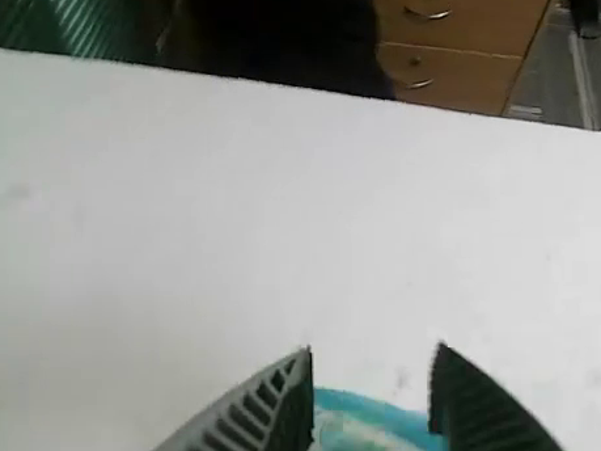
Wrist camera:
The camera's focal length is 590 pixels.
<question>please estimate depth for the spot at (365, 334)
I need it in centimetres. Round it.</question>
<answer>The spot at (365, 334) sits 39 cm from the camera.</answer>
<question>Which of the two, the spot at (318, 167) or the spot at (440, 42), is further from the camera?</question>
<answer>Between the spot at (318, 167) and the spot at (440, 42), the object deeper in the scene is the spot at (440, 42).</answer>
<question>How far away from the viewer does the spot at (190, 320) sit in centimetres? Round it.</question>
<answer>In this image, the depth of the spot at (190, 320) is roughly 39 cm.</answer>
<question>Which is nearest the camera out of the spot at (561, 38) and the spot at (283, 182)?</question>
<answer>Comparing how far the spot at (561, 38) and the spot at (283, 182) are from the camera, the nearer is the spot at (283, 182).</answer>
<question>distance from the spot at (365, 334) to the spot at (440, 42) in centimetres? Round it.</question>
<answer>The 3D distance between the spot at (365, 334) and the spot at (440, 42) comes to 93 cm.</answer>
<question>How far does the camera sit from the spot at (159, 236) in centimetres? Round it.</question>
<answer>The estimated depth of the spot at (159, 236) from the camera is 43 cm.</answer>
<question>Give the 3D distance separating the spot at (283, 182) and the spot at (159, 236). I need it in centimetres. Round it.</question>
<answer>The actual distance between the spot at (283, 182) and the spot at (159, 236) is close to 10 cm.</answer>
